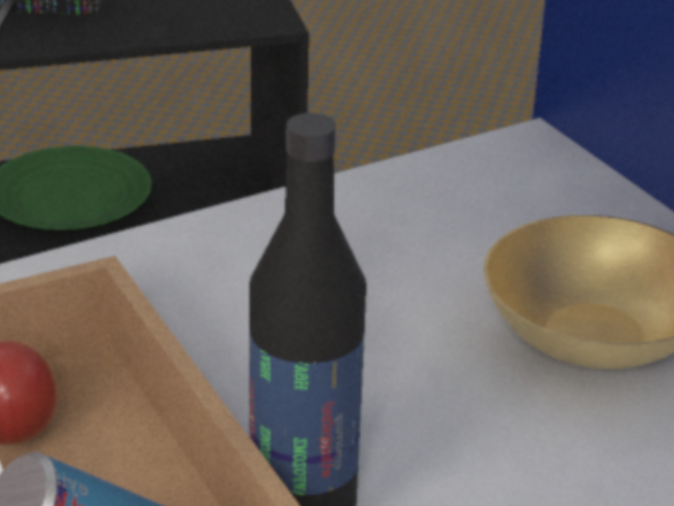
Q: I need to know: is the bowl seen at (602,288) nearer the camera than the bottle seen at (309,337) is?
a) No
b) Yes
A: a
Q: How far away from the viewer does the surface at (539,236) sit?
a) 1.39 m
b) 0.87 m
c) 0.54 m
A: a
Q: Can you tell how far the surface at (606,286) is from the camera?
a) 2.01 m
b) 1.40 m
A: b
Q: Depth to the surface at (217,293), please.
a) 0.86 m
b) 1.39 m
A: b
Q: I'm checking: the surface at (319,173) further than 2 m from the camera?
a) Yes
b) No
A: b
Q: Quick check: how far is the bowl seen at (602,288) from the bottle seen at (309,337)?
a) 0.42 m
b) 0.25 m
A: a
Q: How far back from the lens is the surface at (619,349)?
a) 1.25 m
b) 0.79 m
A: a
